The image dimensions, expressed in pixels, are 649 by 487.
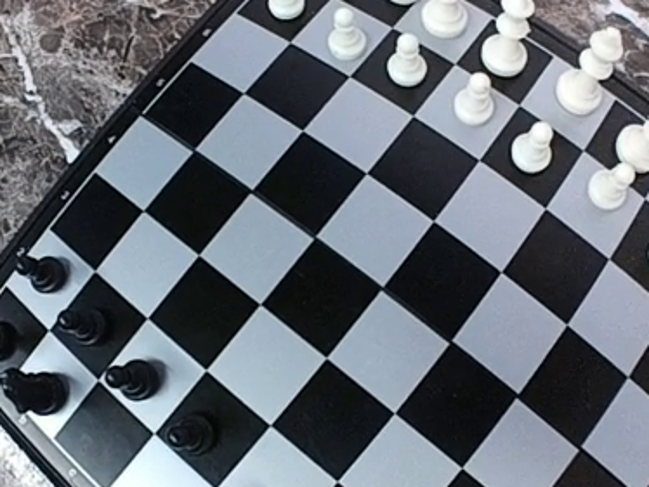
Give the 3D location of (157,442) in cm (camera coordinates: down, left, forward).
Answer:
(7.4, 6.2, 20.7)

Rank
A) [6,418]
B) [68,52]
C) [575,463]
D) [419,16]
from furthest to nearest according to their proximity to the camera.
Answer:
[68,52], [419,16], [6,418], [575,463]

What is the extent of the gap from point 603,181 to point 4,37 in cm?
31.0

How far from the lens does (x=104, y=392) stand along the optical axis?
214 mm

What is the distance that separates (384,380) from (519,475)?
0.061 metres

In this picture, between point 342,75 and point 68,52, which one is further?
point 68,52

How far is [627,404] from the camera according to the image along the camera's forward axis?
0.198m

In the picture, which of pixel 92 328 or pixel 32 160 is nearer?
pixel 92 328

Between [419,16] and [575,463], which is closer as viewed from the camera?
[575,463]

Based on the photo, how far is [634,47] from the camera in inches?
10.07

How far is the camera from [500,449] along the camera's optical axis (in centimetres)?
19.7

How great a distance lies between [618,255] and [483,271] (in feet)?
0.184

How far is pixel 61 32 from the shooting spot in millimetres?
286

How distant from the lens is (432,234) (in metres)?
0.221

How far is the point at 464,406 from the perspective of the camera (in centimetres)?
20.3

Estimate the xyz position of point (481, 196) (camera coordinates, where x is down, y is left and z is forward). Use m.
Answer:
(-0.018, -0.060, 0.223)

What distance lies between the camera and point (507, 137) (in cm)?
22.9

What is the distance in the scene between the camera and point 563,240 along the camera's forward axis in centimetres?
21.6

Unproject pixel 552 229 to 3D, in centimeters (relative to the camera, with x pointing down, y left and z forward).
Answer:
(-0.7, -8.7, 21.8)

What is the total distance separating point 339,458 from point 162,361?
76 millimetres

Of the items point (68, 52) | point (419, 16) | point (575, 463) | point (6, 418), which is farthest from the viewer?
point (68, 52)

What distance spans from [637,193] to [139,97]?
0.700ft

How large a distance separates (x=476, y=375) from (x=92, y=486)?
0.151m
